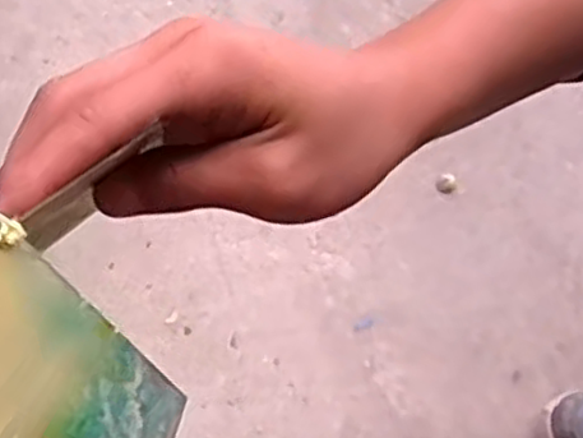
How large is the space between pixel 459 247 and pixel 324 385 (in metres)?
0.220

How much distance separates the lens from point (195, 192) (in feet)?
0.902

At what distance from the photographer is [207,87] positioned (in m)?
0.254

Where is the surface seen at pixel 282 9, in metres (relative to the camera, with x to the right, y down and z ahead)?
(-0.012, -0.261, 1.101)

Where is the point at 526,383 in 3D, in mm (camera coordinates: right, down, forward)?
(217, 153, 836)

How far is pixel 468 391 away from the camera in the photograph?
2.728 ft

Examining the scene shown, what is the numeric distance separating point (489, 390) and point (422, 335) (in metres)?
0.080

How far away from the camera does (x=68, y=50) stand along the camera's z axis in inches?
41.63

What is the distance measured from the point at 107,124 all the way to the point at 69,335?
0.196ft

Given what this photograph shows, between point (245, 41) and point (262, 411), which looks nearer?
point (245, 41)

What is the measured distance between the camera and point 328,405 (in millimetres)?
807

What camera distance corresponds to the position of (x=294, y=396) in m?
0.816

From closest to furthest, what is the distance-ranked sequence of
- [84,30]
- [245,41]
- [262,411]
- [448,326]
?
[245,41] < [262,411] < [448,326] < [84,30]

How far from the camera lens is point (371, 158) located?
288 millimetres

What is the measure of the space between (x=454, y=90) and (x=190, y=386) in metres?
0.571

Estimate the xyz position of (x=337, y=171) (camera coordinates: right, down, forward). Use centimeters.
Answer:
(1.4, -1.5, 27.9)

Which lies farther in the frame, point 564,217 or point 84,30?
point 84,30

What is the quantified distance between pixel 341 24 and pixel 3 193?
902mm

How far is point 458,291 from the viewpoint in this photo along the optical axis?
2.954 feet

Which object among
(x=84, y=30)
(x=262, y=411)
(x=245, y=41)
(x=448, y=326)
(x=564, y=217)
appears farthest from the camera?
(x=84, y=30)

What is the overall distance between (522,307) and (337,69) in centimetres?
65.9

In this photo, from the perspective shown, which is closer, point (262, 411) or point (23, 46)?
point (262, 411)

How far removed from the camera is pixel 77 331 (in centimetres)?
22.9
